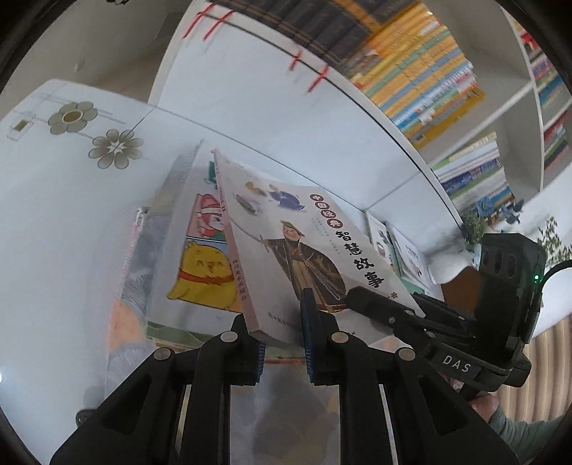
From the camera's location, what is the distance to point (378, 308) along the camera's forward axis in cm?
14.3

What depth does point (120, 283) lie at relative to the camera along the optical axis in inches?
5.64

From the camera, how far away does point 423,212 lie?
1.590ft

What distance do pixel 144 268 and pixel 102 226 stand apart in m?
0.06

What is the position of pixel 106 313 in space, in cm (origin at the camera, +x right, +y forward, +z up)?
(-14.1, 12.5, -5.9)

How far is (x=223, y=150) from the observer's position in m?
0.30

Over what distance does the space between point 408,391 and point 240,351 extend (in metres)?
0.06

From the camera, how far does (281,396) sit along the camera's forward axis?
0.17 meters

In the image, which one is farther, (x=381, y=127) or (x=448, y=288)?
(x=448, y=288)

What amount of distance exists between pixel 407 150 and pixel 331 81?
0.638ft

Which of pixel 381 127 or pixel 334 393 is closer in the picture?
pixel 334 393

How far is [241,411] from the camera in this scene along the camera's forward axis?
14.8 cm

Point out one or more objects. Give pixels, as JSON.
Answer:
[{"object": "counter", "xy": [53, 200]}, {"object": "storybook", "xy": [304, 250]}]

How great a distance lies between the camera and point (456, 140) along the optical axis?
300mm

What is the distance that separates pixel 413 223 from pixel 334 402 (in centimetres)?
49.8

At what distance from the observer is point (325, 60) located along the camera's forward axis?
225 mm

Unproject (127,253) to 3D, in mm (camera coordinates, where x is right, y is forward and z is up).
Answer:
(-139, 159, -12)

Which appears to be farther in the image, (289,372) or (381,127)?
(381,127)
